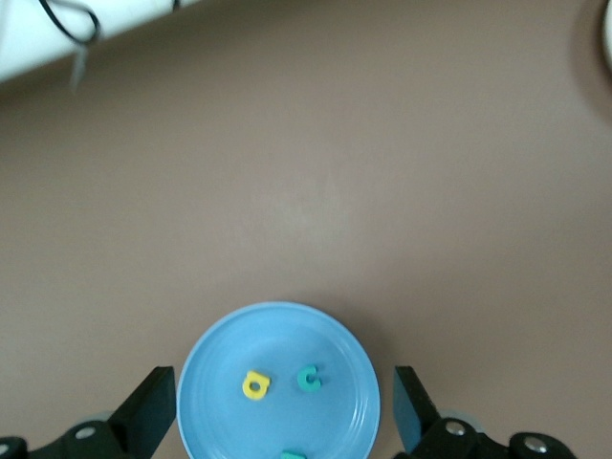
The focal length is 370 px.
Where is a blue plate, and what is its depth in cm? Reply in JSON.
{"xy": [273, 339], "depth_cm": 37.9}
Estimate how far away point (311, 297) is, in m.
0.388
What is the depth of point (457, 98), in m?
0.398
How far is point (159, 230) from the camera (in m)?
0.397
